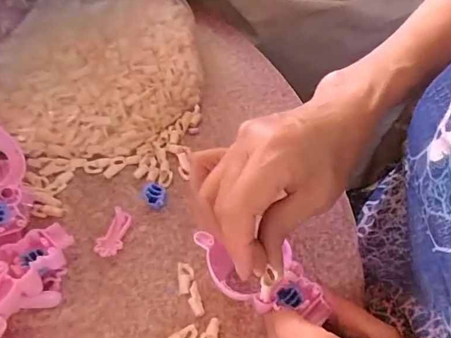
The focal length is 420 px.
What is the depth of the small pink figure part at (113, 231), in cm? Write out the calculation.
Endpoints: (127, 213), (102, 257)
Physical size ≈ 4.0 cm
Size in the image = √((127 − 102)² + (257 − 213)²) = 51 px
Depth = focal length × physical size / size in the image = 420 × 4.0 / 51 = 32.9 cm
